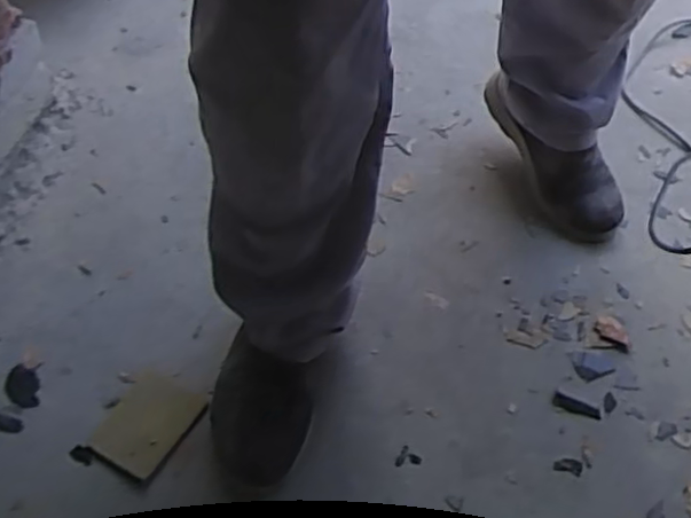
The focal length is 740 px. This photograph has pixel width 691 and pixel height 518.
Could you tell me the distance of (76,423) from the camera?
771 mm

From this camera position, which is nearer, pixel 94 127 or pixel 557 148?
pixel 557 148

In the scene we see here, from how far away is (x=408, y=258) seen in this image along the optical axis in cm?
91.4

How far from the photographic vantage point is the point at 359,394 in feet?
2.612

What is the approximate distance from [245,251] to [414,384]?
10.23 inches

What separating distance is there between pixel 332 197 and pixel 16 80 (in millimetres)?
517

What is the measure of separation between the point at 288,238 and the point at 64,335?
32.9 centimetres

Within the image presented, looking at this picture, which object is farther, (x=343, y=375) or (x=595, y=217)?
(x=595, y=217)

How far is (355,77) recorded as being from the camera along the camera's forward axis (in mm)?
529

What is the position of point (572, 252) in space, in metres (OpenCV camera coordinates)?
(0.286, -0.008, 0.924)

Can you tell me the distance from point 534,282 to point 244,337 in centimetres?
36.0

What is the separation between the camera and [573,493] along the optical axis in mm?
756

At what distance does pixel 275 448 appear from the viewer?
724mm

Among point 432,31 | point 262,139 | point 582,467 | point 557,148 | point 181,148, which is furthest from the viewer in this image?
point 432,31

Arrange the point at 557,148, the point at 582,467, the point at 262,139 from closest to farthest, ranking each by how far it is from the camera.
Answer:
the point at 262,139
the point at 582,467
the point at 557,148

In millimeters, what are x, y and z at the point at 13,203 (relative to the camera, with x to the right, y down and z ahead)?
(-409, -68, 921)

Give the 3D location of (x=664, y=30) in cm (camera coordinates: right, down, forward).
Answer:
(51.7, -37.1, 118.5)

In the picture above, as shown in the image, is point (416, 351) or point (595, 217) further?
point (595, 217)

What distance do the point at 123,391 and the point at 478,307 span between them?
415mm

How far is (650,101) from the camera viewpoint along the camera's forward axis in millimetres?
1082

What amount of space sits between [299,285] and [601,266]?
428mm

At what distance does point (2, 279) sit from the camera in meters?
0.876

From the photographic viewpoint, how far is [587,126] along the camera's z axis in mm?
878
